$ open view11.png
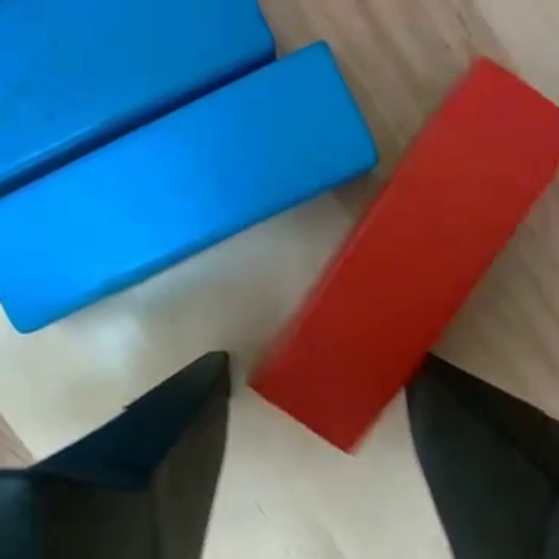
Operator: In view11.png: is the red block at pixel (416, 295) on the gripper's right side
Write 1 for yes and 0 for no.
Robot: 1
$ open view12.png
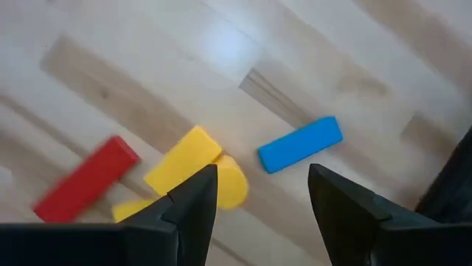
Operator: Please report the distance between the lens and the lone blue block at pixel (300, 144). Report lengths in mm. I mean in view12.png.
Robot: around 211 millimeters
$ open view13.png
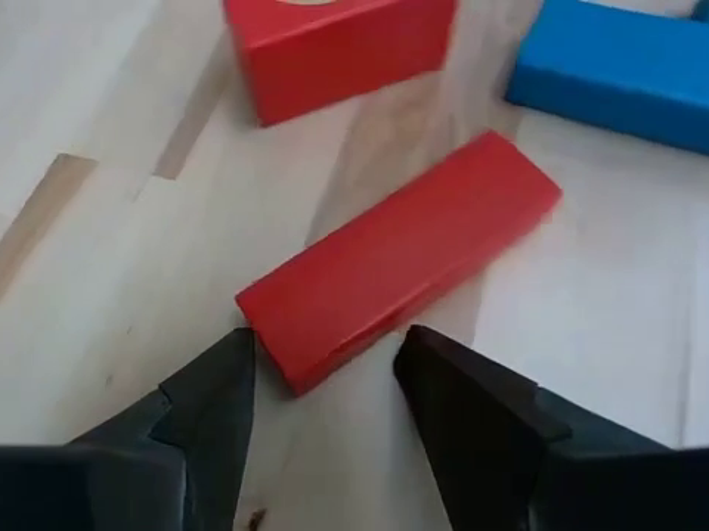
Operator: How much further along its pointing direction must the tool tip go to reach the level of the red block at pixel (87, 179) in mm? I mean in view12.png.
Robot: around 75 millimeters
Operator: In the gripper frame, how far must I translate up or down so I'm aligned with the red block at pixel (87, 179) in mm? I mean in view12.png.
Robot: down: 49 millimeters
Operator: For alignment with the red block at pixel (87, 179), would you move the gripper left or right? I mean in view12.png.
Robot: left
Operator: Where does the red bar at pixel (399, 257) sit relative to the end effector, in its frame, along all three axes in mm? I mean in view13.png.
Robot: right: 13 millimeters; up: 23 millimeters; back: 1 millimeter
